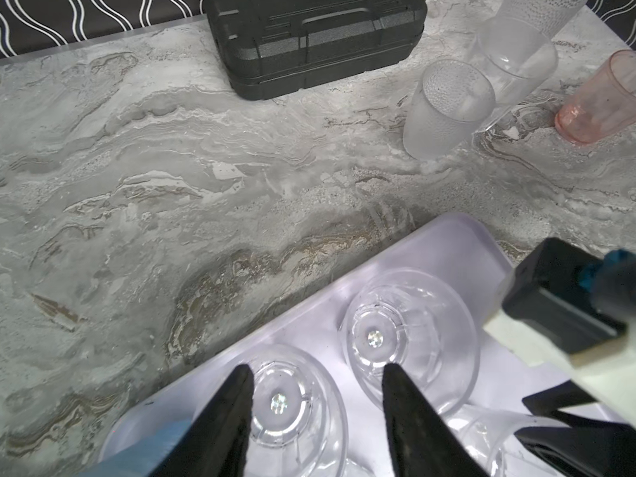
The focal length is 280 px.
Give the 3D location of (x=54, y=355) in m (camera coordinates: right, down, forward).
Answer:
(-0.215, 0.090, 0.234)

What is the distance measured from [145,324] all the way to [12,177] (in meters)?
0.201

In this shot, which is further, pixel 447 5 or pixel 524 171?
pixel 447 5

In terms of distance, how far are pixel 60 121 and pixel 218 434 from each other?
1.250 feet

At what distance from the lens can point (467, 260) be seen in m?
0.284

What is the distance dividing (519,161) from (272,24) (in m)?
0.320

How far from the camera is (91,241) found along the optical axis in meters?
0.263

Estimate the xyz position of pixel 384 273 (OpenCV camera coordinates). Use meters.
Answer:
(0.065, 0.031, 0.271)

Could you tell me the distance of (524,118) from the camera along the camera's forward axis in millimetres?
353

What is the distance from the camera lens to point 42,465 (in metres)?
0.214

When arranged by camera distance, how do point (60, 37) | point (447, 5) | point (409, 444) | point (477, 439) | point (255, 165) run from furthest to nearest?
point (447, 5), point (60, 37), point (255, 165), point (477, 439), point (409, 444)

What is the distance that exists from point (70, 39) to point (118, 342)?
37.8 cm

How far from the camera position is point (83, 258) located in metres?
0.258

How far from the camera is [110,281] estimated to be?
255mm

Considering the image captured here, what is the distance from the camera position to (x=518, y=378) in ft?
0.843

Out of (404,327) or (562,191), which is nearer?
(404,327)

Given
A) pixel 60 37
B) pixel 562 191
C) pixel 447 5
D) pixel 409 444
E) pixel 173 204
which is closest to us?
pixel 409 444

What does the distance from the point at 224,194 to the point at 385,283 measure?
0.183 m

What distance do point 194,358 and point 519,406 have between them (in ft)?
0.937

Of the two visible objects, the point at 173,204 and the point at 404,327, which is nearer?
the point at 404,327

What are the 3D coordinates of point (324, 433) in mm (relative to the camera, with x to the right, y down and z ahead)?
(6, 147, 233)

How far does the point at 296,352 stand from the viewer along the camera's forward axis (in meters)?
0.245

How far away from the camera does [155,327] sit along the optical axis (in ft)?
0.809
